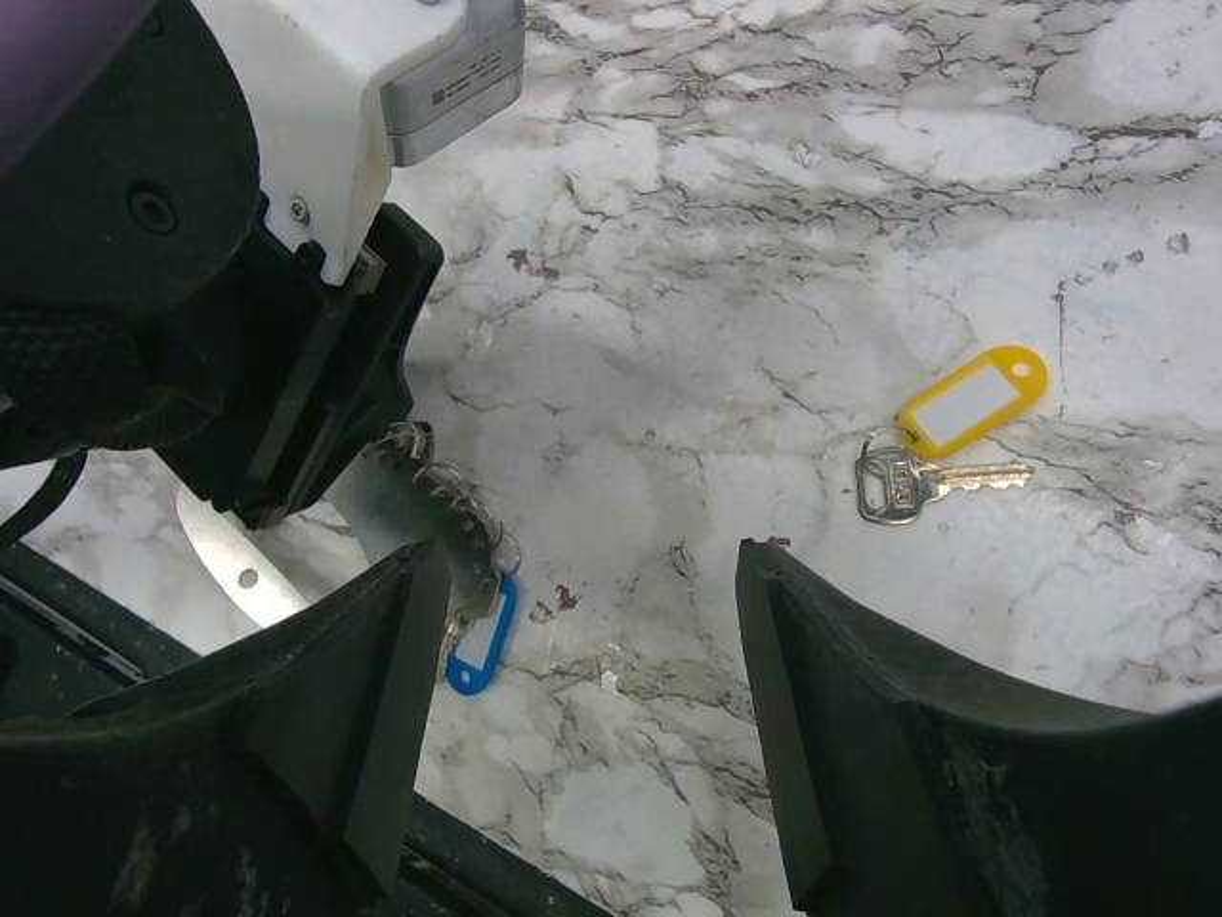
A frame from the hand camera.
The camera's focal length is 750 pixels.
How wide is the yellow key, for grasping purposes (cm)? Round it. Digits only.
2

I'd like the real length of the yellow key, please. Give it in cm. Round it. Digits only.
5

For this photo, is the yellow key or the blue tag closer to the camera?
yellow key

